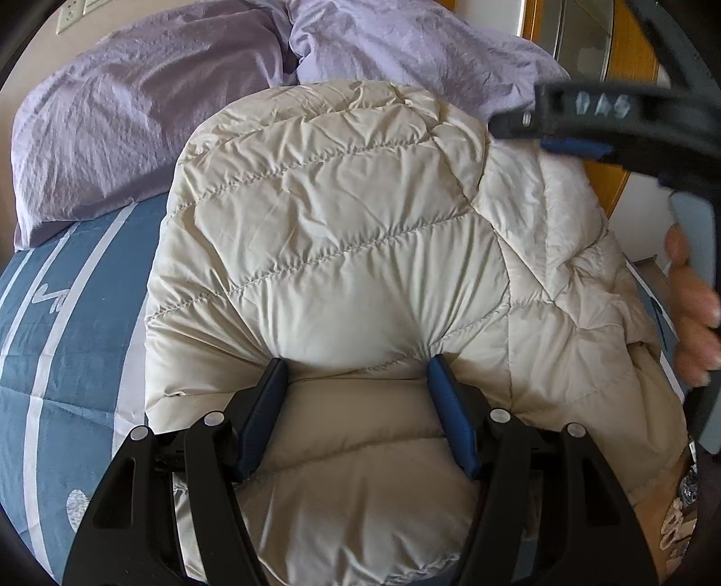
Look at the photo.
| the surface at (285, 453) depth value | 0.083 m |
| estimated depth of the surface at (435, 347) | 0.118 m |
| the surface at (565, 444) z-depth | 0.053 m |
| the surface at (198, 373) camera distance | 0.102 m |
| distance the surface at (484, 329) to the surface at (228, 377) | 0.112 m |
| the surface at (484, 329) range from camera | 0.112 m |
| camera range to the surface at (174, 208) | 0.115 m |
